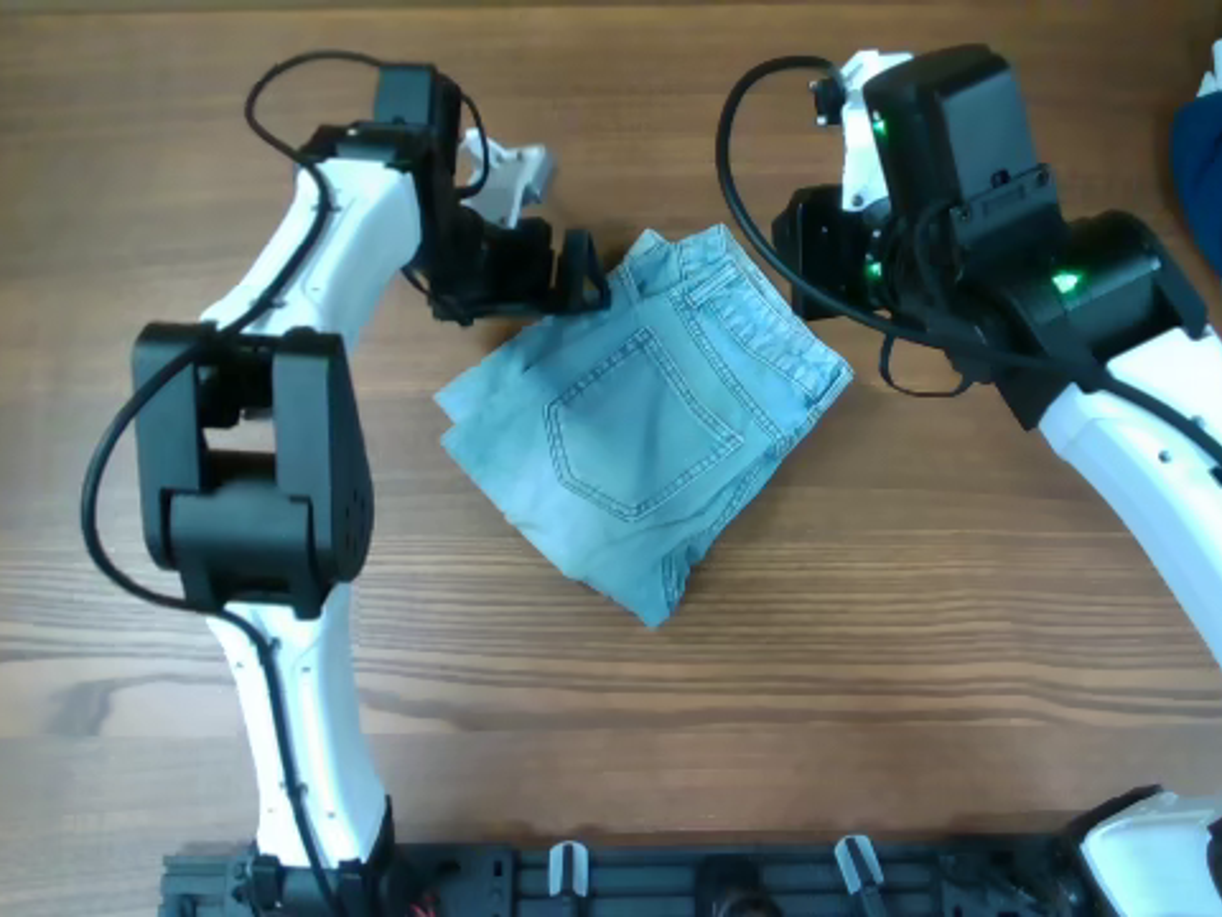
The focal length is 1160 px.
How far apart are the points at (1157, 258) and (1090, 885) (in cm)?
40.4
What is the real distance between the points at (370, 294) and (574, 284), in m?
0.226
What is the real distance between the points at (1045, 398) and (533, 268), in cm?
45.9
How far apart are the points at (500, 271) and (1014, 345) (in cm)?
46.4
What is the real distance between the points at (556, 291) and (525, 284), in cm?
2.4
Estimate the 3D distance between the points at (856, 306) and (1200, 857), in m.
0.318
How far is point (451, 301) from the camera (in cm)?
87.1
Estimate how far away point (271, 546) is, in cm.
54.2
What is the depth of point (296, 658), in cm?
58.4
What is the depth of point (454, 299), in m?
0.870
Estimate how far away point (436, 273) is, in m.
0.809
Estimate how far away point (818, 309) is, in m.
0.623
